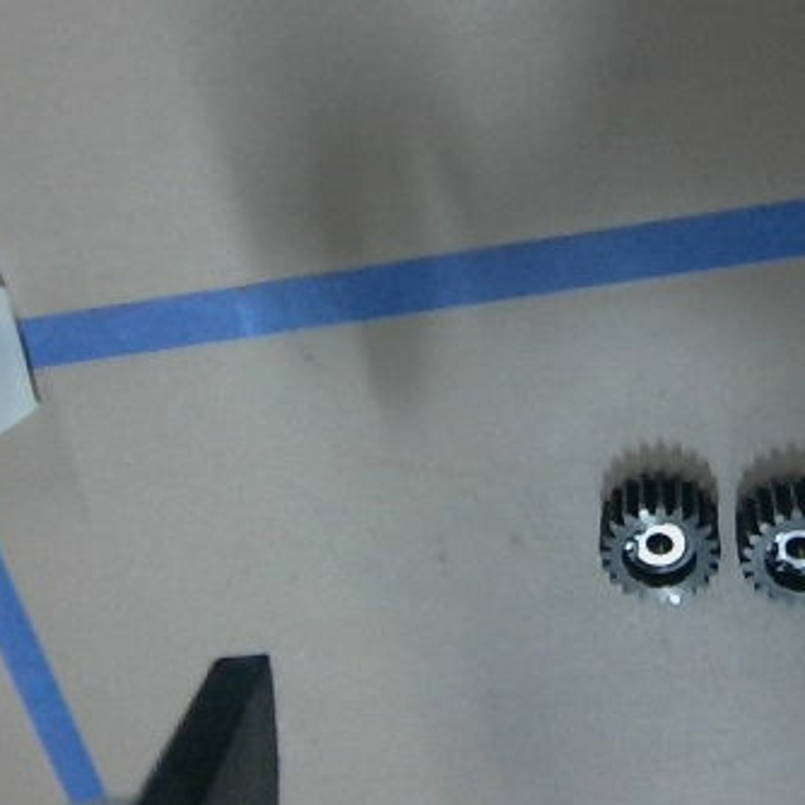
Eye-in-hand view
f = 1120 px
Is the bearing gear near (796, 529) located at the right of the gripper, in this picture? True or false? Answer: true
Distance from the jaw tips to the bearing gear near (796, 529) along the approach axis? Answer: 3.5 cm
